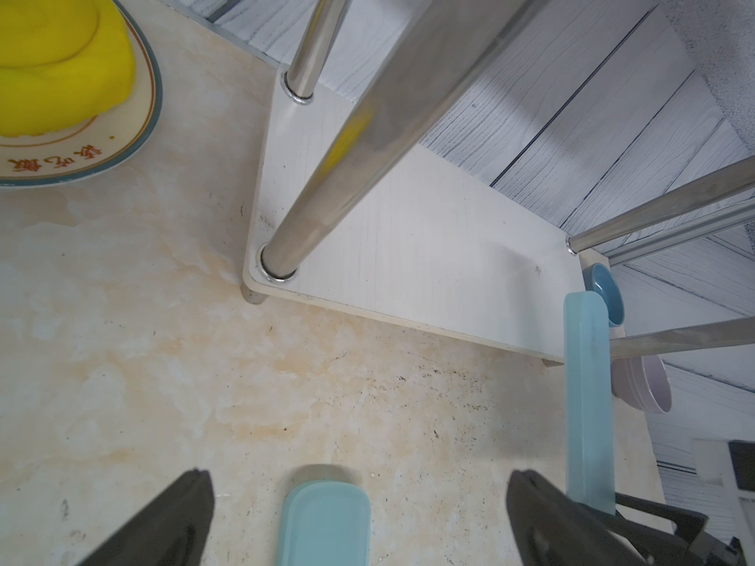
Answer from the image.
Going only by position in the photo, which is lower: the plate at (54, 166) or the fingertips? the fingertips
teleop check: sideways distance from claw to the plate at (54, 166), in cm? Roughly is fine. left 20 centimeters
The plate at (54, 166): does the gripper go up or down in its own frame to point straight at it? up
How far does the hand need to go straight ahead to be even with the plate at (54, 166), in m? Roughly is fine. 0.16 meters
